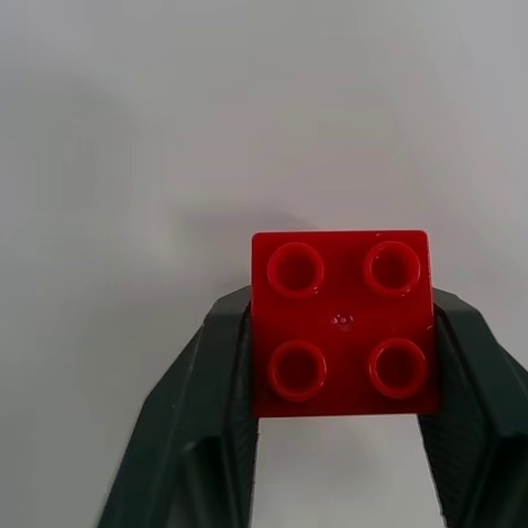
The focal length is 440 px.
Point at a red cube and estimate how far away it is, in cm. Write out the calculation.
Pixel: (343, 325)
Endpoints: (252, 325), (434, 320)
Size in the image = √((434 - 252)² + (325 - 320)²) = 182 px
Actual size ≈ 3.2 cm
Distance from the camera = focal length · actual size / size in the image = 440 · 3.2 / 182 = 7.7 cm
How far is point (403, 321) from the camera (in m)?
0.076
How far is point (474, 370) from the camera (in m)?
0.065
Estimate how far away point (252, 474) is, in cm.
7.2
